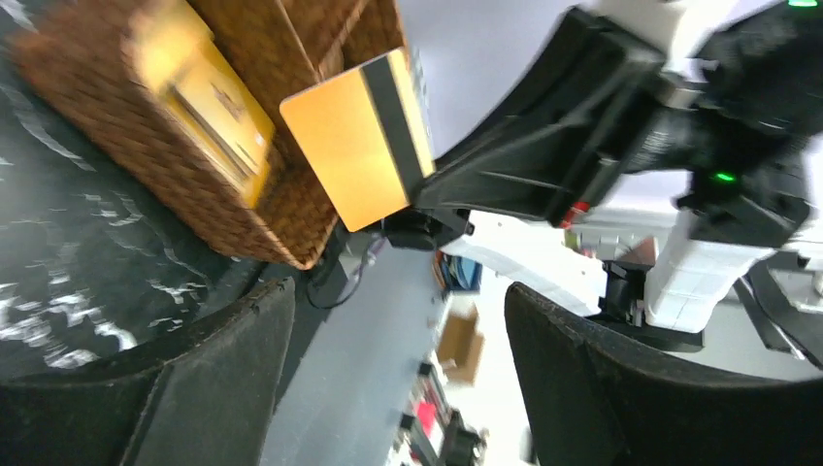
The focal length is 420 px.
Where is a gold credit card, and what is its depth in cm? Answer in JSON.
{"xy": [355, 121], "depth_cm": 17.5}
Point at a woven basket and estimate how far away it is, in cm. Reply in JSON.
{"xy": [289, 41], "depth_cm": 27.1}
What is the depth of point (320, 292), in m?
0.469
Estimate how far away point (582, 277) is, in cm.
46.1
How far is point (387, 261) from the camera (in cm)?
63.3
